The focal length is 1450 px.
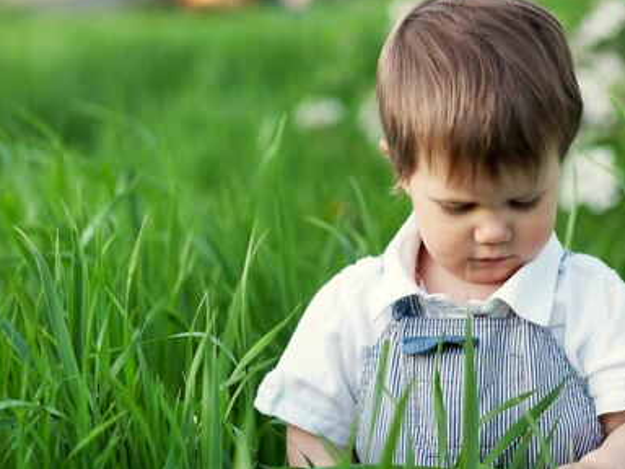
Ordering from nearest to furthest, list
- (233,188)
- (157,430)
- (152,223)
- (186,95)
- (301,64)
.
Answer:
1. (157,430)
2. (152,223)
3. (233,188)
4. (186,95)
5. (301,64)

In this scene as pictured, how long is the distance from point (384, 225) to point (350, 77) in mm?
3313

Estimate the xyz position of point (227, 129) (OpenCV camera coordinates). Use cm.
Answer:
(-32, -39, 539)

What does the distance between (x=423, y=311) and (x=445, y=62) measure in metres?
0.33

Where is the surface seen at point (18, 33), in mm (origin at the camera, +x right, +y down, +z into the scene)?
(-1900, -1300, 9425)

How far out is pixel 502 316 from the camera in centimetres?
187

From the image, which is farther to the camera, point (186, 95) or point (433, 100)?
point (186, 95)

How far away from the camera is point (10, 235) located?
2481 millimetres

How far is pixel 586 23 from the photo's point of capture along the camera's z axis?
14.5 ft

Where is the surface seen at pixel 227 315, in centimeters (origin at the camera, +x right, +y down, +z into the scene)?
(-14, 13, 238)

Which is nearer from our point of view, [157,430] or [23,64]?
[157,430]

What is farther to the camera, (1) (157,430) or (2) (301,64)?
(2) (301,64)

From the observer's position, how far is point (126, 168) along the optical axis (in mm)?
2953

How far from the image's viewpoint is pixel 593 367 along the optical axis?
6.02ft

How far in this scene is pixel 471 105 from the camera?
68.9 inches

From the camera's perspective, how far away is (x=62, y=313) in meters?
1.80

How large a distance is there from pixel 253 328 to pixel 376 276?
0.43 m

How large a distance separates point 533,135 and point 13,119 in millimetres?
4378

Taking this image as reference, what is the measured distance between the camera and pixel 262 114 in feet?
18.8

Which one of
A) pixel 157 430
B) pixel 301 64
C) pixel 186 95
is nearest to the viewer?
pixel 157 430

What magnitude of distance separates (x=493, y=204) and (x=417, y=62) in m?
0.21

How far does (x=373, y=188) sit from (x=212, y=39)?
4.44m

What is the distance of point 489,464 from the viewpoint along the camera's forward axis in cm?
174
